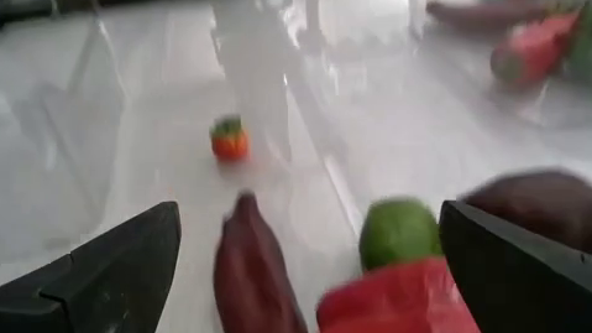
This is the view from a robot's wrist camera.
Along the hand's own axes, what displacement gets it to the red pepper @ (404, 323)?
4.1 centimeters right, 6.1 centimeters down, 2.6 centimeters forward

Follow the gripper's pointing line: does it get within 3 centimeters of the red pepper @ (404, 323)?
no

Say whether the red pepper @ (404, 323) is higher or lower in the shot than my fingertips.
lower

